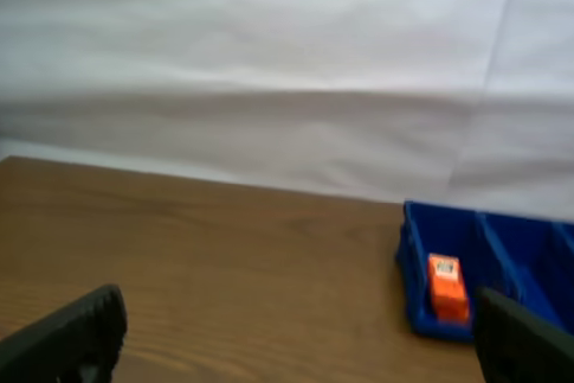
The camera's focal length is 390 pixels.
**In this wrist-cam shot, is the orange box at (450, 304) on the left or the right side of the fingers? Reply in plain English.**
Right, I think.

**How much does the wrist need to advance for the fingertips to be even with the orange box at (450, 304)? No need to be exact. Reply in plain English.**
Around 25 cm to go.

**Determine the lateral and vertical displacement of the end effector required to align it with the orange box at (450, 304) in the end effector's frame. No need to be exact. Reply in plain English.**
It's 16 cm right and 24 cm down.

